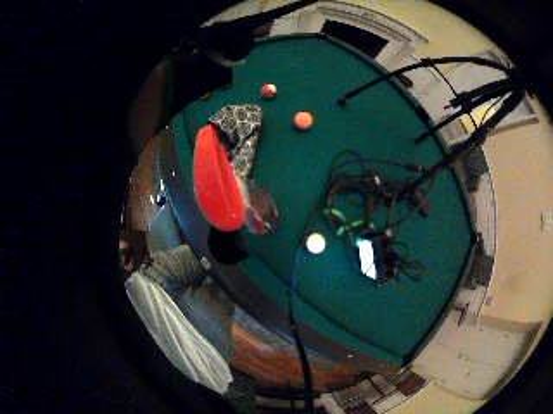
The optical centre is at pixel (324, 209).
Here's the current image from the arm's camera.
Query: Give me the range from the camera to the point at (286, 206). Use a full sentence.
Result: The photo places the point at (286, 206) at a depth of 0.354 meters.
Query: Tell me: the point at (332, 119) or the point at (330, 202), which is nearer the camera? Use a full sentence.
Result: Of the point at (332, 119) and the point at (330, 202), nearest the camera position is the point at (330, 202).
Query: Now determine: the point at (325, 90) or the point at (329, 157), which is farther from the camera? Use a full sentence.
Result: Given the point at (325, 90) and the point at (329, 157), the farther one from the lens is the point at (325, 90).
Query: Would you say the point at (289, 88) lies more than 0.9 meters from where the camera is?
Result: no
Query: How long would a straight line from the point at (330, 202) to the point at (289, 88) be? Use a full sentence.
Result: Between the point at (330, 202) and the point at (289, 88), the distance is 0.504 meters.
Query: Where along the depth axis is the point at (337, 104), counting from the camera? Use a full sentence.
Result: From where the picture was taken, the point at (337, 104) is about 0.461 meters away.
